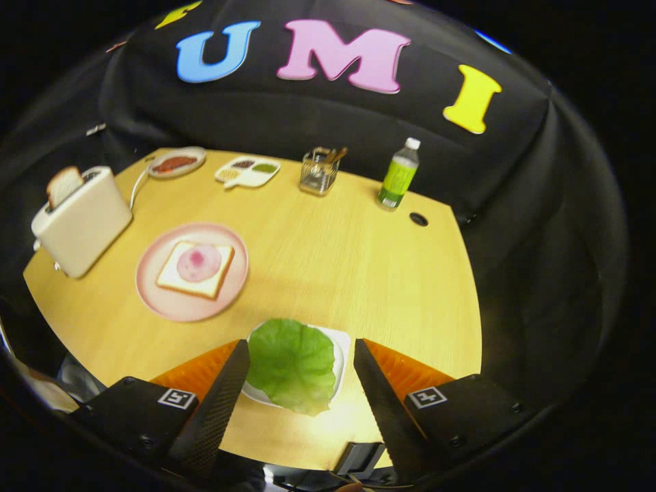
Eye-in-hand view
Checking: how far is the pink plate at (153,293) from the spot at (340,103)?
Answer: approximately 27.4 inches
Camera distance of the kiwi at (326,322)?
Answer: not in frame
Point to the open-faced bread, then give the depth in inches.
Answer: (195,268), 11.8 inches
